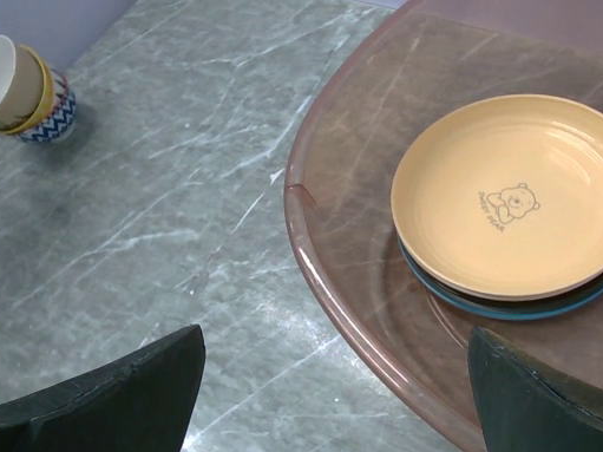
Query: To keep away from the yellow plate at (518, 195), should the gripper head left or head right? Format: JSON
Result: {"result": "left"}
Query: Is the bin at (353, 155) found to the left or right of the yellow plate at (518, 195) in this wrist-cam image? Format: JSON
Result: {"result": "left"}
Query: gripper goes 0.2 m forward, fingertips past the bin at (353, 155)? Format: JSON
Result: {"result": false}
